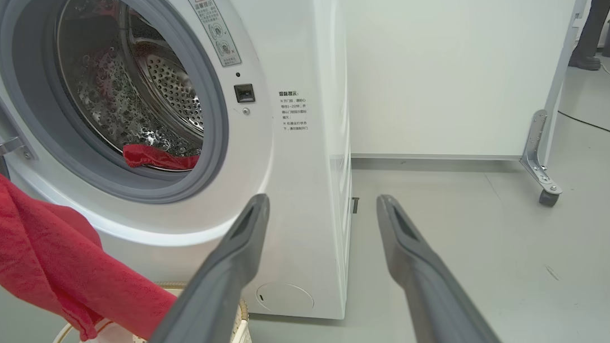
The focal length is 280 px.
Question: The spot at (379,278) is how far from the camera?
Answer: The spot at (379,278) sits about 22.6 inches away.

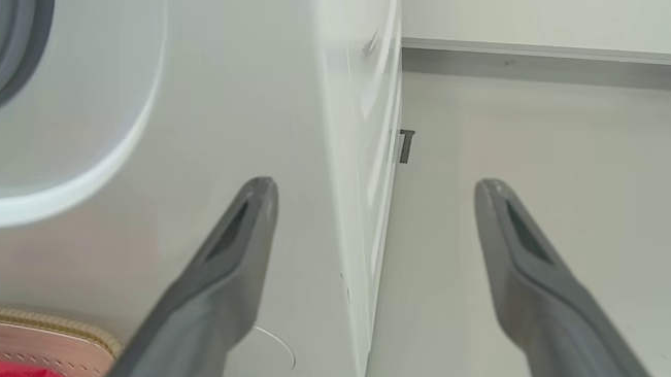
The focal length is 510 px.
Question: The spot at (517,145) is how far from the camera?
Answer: The spot at (517,145) sits about 28.2 inches away.

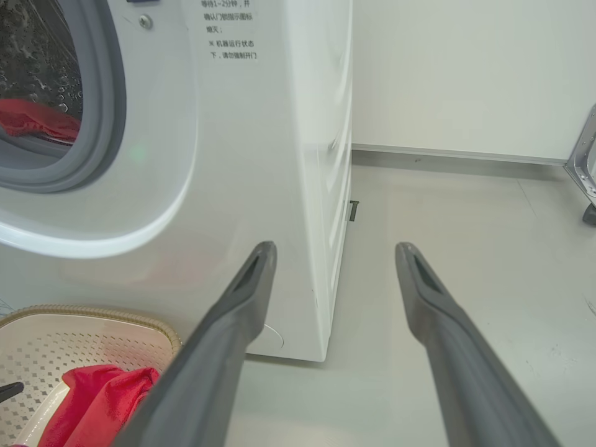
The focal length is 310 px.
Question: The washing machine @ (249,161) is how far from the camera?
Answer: The washing machine @ (249,161) sits about 9.0 inches away.

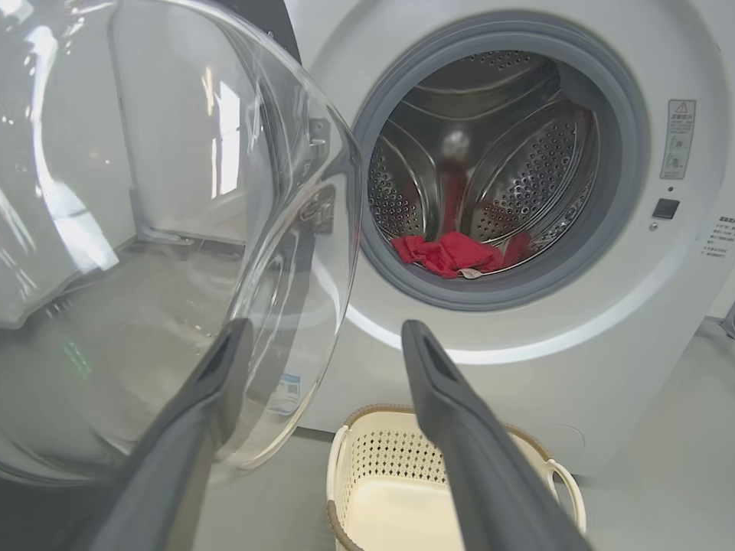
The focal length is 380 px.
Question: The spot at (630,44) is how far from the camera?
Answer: The spot at (630,44) sits about 14.3 inches away.

